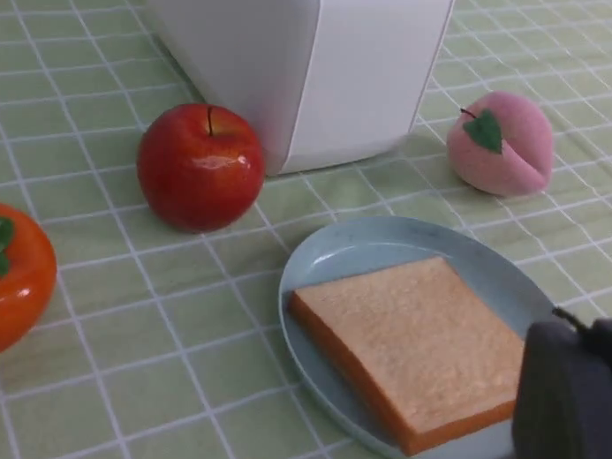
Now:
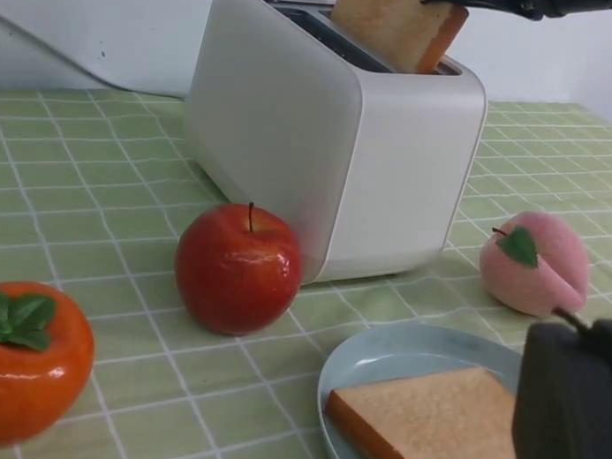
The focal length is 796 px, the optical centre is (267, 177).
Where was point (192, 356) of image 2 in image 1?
[157, 256]
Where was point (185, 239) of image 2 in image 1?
[146, 143]
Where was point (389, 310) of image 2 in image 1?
[354, 196]
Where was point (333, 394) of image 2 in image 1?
[293, 294]
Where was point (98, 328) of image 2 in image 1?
[63, 235]
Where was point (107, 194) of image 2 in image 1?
[69, 78]
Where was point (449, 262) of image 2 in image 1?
[418, 139]
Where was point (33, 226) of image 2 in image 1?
out of view
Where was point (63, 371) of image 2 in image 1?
[25, 290]
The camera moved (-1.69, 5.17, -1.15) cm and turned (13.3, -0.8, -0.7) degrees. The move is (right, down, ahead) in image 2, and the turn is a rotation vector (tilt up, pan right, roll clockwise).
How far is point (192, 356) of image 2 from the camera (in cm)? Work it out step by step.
In image 1: (157, 256)
Lens distortion: small
Corrected for the turn = (157, 256) rotated by (-13.3, 0.8, 0.7) degrees = (161, 449)
Shift in y = 449 - 356 = 93 px
Pixels from centre = 449 - 177 = 272 px
Depth = (focal length × move down - pixels from centre × move ahead) / shift = (796 × 5.17 - 272 × (-1.15)) / 93 = (4115.32 - (-312.8)) / 93 = 4428.12 / 93 = 47.6 cm
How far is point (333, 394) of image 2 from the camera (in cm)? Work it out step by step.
In image 1: (293, 294)
Lens distortion: small
Corrected for the turn = (293, 294) rotated by (-13.3, 0.8, 0.7) degrees = (304, 494)
Shift in y = 494 - 394 = 100 px
Pixels from centre = 494 - 177 = 317 px
Depth = (focal length × move down - pixels from centre × move ahead) / shift = (796 × 5.17 - 317 × (-1.15)) / 100 = (4115.32 - (-364.55)) / 100 = 4479.87 / 100 = 44.8 cm
